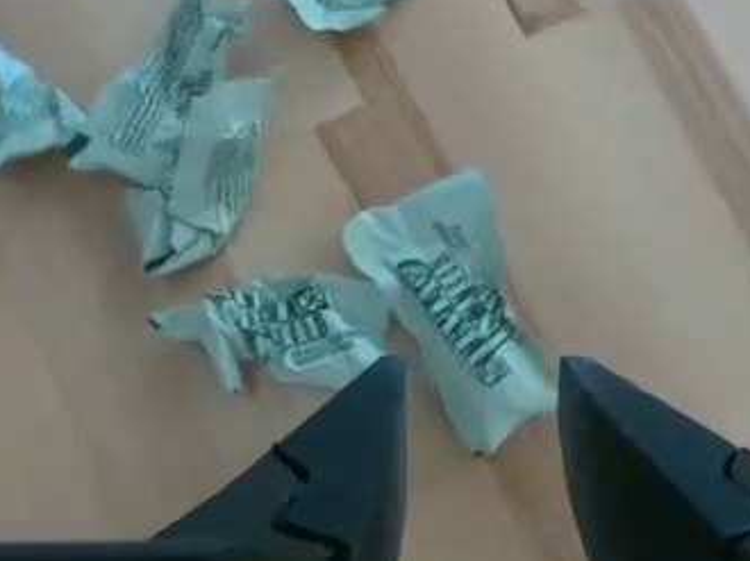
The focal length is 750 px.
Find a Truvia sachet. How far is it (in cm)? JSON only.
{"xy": [426, 248], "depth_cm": 16.3}
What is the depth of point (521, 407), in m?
0.16
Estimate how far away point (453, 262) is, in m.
0.16
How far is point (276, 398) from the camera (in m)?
0.16
